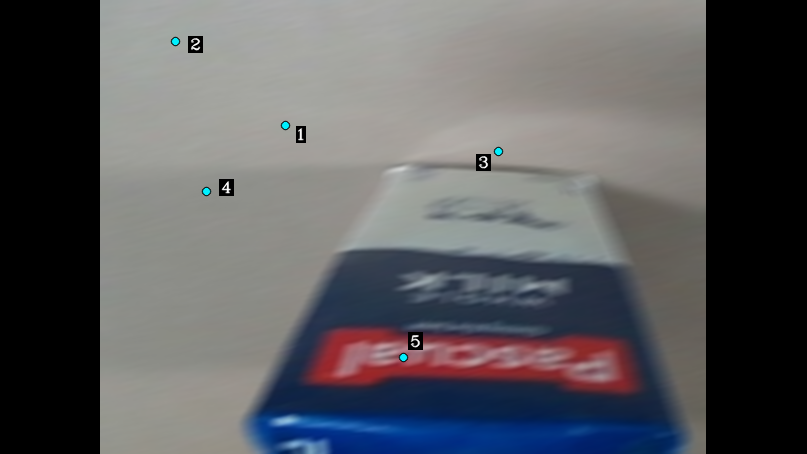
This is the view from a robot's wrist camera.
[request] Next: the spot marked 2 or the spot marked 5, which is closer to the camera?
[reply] spot marked 5
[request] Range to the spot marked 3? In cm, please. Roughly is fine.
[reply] 31
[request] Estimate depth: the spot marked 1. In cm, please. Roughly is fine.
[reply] 32
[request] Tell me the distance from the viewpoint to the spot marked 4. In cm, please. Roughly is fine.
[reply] 33
